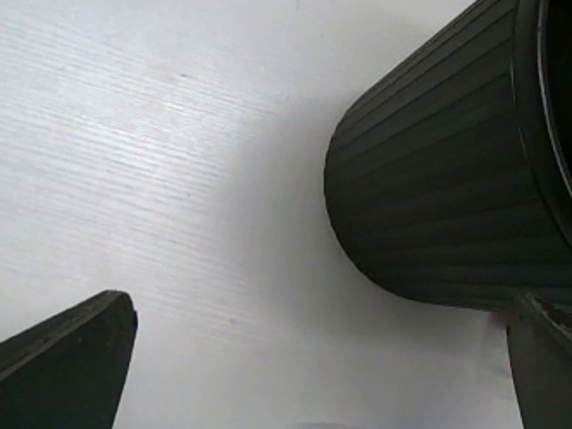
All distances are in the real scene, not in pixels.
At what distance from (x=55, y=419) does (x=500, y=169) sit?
0.747 ft

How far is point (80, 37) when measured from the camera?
468 millimetres

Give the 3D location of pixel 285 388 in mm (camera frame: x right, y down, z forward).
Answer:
(0, 126, 487)

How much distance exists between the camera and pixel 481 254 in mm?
339

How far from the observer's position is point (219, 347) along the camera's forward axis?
474 mm

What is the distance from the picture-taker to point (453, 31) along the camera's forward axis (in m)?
0.35

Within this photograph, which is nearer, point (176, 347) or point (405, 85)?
point (405, 85)

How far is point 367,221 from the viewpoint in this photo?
1.468ft

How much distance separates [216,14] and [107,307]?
400 mm

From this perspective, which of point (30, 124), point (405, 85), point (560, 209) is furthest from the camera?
point (30, 124)

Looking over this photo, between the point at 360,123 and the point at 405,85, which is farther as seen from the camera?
the point at 360,123

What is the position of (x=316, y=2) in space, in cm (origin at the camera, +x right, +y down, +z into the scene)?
(2.5, -16.6, 53.4)

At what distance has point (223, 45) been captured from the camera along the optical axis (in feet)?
1.65

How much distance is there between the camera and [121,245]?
46.0cm

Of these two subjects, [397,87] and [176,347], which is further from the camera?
[176,347]

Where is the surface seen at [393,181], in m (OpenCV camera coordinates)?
(0.064, -0.019, 0.397)

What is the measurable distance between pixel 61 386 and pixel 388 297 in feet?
1.39

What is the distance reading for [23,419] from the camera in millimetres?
104

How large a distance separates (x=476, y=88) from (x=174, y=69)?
250mm

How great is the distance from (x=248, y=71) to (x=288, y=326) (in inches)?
7.48

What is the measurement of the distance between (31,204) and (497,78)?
30.1 centimetres

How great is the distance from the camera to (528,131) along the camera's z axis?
26.3 cm

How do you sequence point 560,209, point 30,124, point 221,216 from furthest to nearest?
1. point 221,216
2. point 30,124
3. point 560,209
